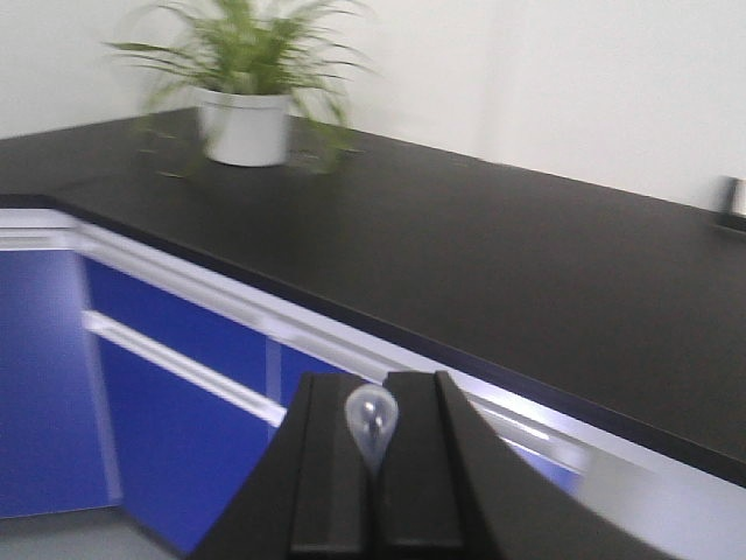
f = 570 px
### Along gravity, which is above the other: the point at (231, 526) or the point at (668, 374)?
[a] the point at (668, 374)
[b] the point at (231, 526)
[b] the point at (231, 526)

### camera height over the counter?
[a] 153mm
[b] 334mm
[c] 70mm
[b] 334mm

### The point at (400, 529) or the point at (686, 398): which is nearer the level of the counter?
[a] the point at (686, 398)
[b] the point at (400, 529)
[a] the point at (686, 398)

